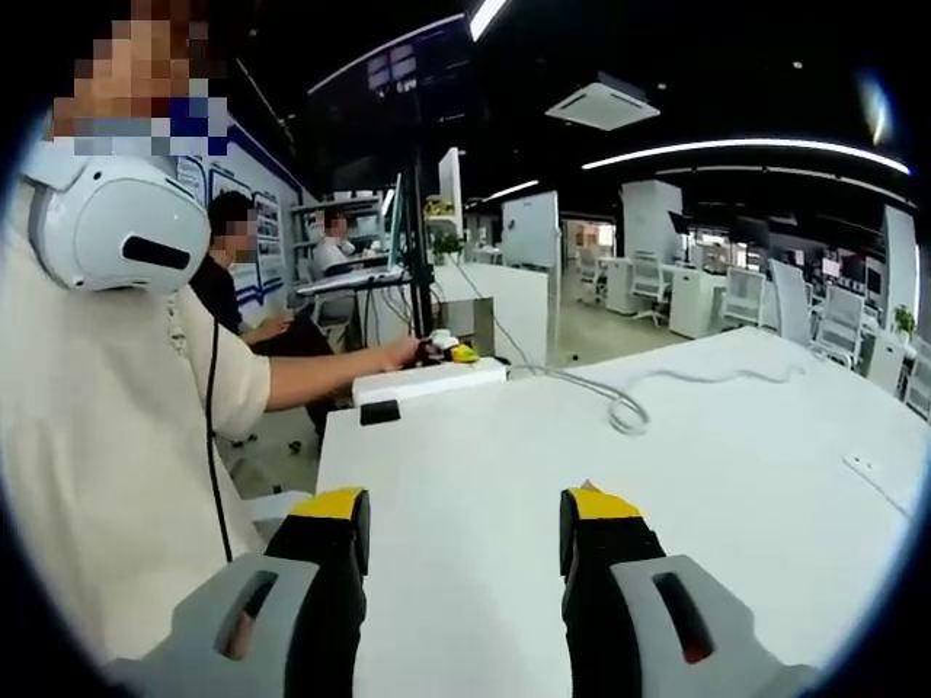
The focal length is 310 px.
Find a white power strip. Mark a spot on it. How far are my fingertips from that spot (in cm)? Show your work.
Where the fingertips would meet: at (490, 478), depth: about 12.8 cm
White power strip: at (399, 386), depth: about 41.0 cm
Ahead = object depth - fingertip depth = 41.0 - 12.8 = 28.2 cm
Right of the fingertips: about -10.1 cm
Down from the fingertips: about -1.1 cm
Total distance = sqrt(ahead^2 + right^2 + down^2) = sqrt(28.2^2 + (-10.1)^2 + (-1.1)^2) = 30.0 cm
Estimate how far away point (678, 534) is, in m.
0.161
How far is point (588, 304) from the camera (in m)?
4.323
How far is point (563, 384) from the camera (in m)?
0.416
